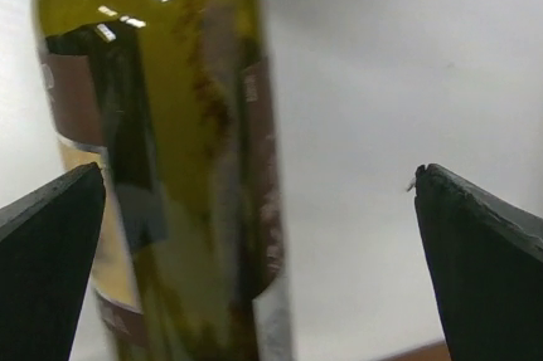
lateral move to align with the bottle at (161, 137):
Left by 0.027 metres
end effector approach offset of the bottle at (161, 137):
0.011 metres
